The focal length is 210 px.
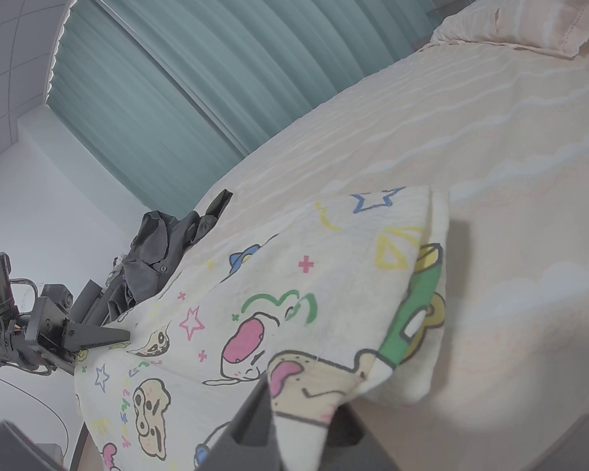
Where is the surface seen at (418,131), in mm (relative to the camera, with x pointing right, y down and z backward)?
(128, -111, -191)

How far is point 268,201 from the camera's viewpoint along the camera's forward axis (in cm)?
32.4

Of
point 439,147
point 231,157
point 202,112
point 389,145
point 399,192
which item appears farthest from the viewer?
point 231,157

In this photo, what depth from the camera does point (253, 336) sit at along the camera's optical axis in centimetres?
9.4

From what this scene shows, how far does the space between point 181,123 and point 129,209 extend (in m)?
1.314

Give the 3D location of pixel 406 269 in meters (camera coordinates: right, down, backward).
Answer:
(0.036, 0.010, -0.061)

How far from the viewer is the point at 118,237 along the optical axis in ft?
6.677

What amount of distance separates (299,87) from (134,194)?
7.417ft

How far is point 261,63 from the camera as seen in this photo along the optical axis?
1166 millimetres

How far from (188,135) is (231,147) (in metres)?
0.409

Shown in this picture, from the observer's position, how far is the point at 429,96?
0.241 meters

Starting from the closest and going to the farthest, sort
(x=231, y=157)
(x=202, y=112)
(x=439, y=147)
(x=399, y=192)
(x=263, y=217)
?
1. (x=399, y=192)
2. (x=439, y=147)
3. (x=263, y=217)
4. (x=202, y=112)
5. (x=231, y=157)

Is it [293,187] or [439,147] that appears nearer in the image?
[439,147]

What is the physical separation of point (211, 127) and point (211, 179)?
50.0 centimetres

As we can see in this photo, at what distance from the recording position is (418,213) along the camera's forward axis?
0.074 m

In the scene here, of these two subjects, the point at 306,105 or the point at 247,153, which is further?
the point at 247,153

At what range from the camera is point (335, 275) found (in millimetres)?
80

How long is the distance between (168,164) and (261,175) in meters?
1.847

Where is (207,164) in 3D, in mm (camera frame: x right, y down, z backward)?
(-771, -649, -1771)

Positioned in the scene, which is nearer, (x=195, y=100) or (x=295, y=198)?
(x=295, y=198)

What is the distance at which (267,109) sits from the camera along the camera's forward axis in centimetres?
138.3

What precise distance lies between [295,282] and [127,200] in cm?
288.5

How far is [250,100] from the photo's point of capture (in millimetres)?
1351
